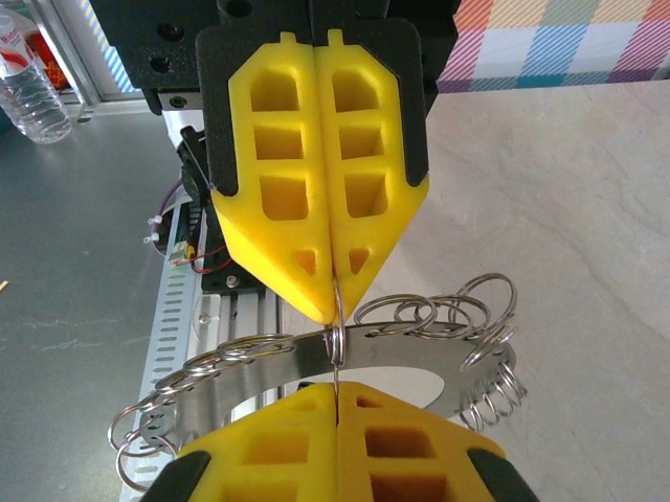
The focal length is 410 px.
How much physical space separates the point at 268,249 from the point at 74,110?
0.733 meters

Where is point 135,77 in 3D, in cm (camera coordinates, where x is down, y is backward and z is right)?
(-5.2, -12.1, -5.8)

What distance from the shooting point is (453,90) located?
2.442ft

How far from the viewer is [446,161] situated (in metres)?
0.580

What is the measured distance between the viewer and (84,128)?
0.631m

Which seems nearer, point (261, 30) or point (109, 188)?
point (261, 30)

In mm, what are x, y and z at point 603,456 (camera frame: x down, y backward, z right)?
(176, -350, 235)

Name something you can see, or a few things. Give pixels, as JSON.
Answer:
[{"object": "clear plastic water bottle", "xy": [29, 89]}]

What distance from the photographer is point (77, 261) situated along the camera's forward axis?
0.478m

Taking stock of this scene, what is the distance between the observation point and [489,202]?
0.532 metres

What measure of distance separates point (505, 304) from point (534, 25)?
1.645ft

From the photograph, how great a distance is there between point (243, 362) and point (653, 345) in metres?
0.459

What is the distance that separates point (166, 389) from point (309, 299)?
0.230 feet

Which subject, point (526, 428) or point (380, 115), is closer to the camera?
point (380, 115)

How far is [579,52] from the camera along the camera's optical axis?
2.332ft

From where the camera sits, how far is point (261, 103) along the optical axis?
0.305ft

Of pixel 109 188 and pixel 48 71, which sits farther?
pixel 48 71

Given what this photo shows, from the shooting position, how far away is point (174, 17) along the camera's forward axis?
0.102 m
